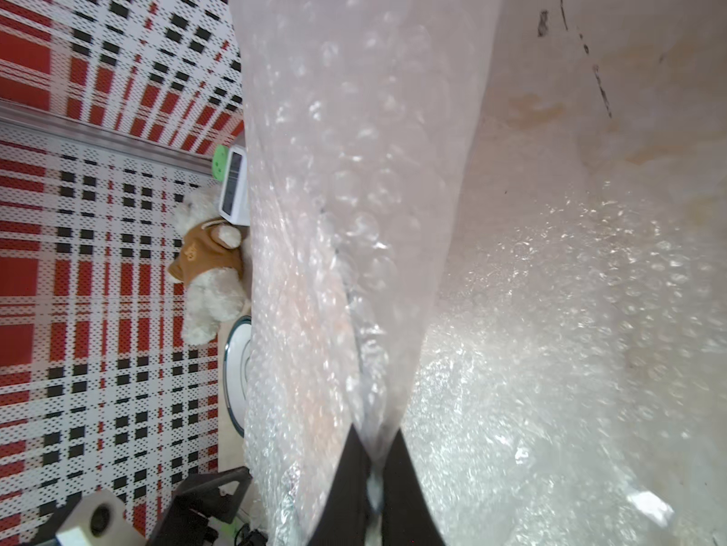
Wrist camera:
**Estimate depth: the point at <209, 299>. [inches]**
approx. 22.5 in

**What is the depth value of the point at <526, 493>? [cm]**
approx. 24.9 cm

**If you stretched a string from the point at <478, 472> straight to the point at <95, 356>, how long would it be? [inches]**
approx. 29.6 in

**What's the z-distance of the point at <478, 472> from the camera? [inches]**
approx. 10.8 in

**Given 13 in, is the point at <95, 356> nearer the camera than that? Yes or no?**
no

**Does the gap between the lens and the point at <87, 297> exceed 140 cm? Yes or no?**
no

